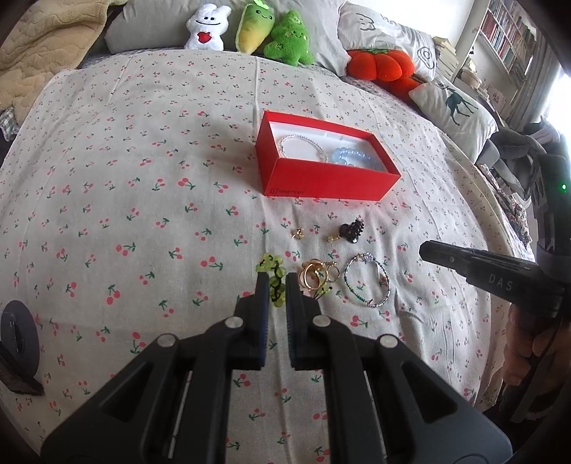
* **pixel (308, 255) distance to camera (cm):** 21.4
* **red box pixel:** (323, 183)
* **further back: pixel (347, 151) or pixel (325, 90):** pixel (325, 90)
